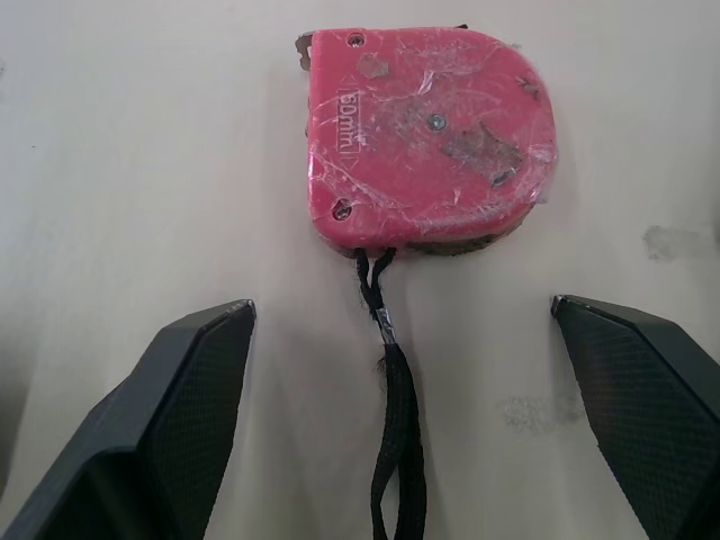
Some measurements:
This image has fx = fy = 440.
true distance the point at (190, 376) to the red tape measure at (428, 135):
3 inches
the point at (263, 393) distance to camera:
4 inches
the point at (505, 305) depth (from camera):
4 inches
viewer distance to the red tape measure at (428, 135):
4 inches
depth reading for the point at (321, 333):
4 inches
